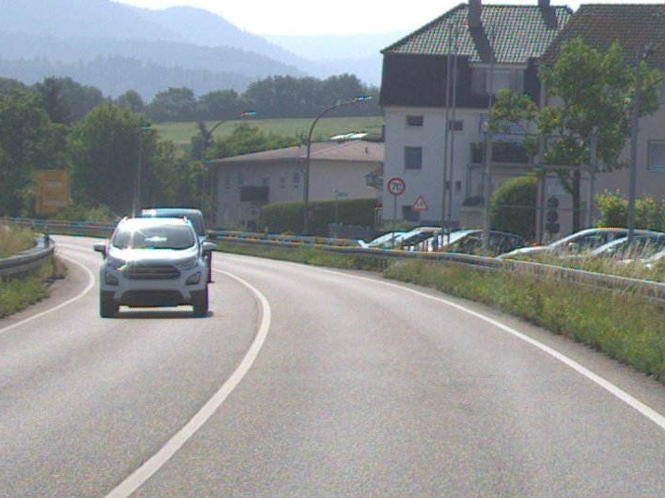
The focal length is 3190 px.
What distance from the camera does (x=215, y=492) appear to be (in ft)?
60.9

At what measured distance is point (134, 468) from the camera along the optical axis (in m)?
20.3

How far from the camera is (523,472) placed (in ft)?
66.0

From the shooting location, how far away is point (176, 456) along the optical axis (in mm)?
21178

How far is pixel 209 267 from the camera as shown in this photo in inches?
2109

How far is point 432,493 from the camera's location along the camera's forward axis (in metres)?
18.5

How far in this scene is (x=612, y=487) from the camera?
61.6 ft
